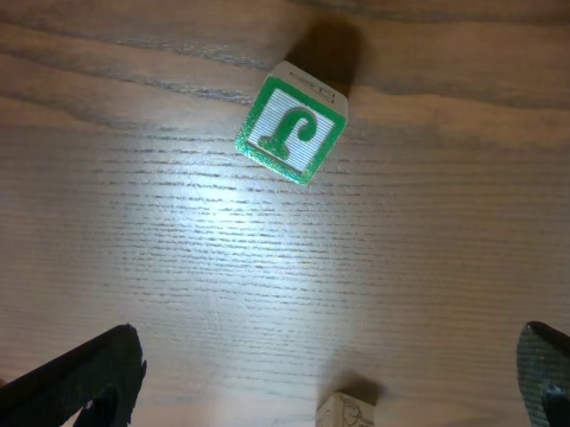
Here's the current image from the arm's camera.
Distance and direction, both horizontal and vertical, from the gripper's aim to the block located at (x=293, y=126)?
The gripper is lined up with the block located at (x=293, y=126) once it moves 10 millimeters to the left and 44 millimeters up.
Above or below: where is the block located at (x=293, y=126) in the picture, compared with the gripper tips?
In the picture, the block located at (x=293, y=126) is above the gripper tips.
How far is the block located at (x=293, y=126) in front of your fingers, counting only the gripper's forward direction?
Along where the gripper points, the separation between its tips and the block located at (x=293, y=126) is 57 millimeters.
